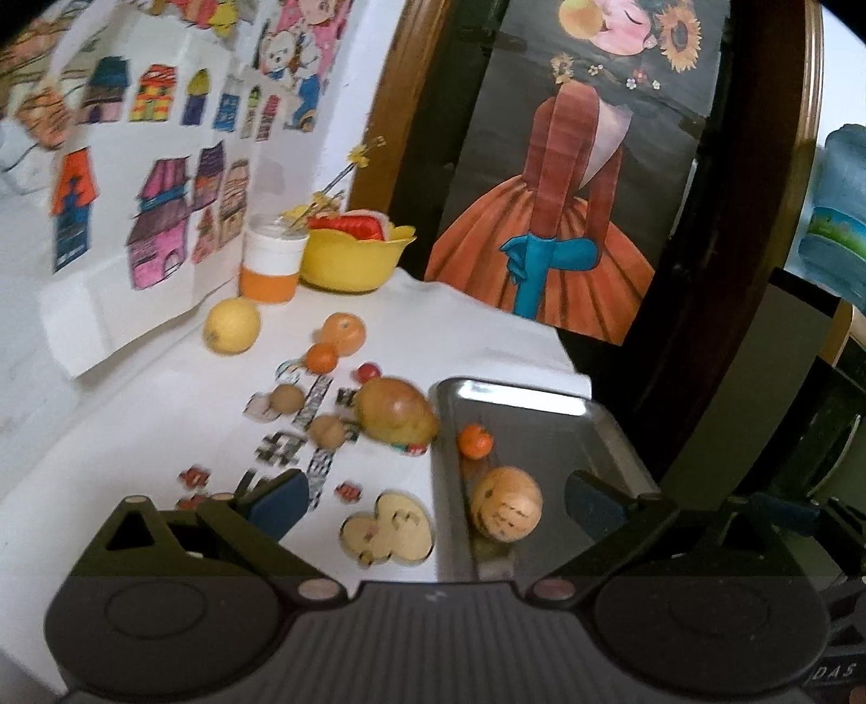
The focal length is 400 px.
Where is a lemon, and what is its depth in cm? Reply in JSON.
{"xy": [233, 326], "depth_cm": 34.5}
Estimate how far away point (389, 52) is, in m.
0.542
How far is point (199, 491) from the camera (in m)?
0.221
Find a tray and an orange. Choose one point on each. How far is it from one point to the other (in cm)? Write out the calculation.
Tray: pixel (548, 434), depth ≈ 40.0 cm
Orange: pixel (320, 360), depth ≈ 37.6 cm
Offset across the image ≈ 23.9 cm
Depth offset = 40.0 − 37.6 = 2.4 cm
Straight-line distance = √(offset across the image² + depth offset²) = √(23.9² + 2.4²) = 24.0 cm
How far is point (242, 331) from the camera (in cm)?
35.3
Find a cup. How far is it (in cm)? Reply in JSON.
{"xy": [271, 248], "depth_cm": 44.2}
